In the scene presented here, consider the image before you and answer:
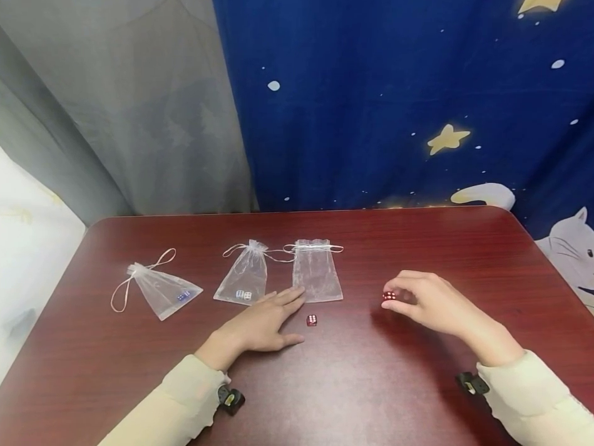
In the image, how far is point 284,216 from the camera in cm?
70.9

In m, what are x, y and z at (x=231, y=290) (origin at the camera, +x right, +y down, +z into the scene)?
(-0.122, 0.139, 0.547)

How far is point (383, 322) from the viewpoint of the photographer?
533 millimetres

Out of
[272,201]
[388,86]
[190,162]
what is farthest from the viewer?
[272,201]

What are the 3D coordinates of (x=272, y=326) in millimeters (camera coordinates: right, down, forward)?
(-38, 177, 453)

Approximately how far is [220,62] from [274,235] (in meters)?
0.374

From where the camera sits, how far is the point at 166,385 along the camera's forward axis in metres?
0.369

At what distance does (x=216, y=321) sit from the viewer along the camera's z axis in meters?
0.522

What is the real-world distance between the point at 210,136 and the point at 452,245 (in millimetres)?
553

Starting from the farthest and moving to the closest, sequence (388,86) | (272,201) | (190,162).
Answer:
(272,201) → (190,162) → (388,86)

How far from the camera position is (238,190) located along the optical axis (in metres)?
0.644

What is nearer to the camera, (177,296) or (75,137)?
(177,296)

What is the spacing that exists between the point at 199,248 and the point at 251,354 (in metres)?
0.267

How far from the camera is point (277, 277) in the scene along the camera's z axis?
0.576 metres

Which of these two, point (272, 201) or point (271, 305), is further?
point (272, 201)

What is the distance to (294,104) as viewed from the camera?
0.481 metres

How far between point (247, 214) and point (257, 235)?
3.29 inches

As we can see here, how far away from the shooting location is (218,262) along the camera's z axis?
602mm

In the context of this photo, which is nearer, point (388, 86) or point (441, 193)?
point (388, 86)

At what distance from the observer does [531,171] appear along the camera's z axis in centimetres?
63.9

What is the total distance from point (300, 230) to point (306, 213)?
59 mm

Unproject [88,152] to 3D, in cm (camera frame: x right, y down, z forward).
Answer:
(-44.3, -16.5, 61.5)

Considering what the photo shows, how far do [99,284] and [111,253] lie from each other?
0.080m
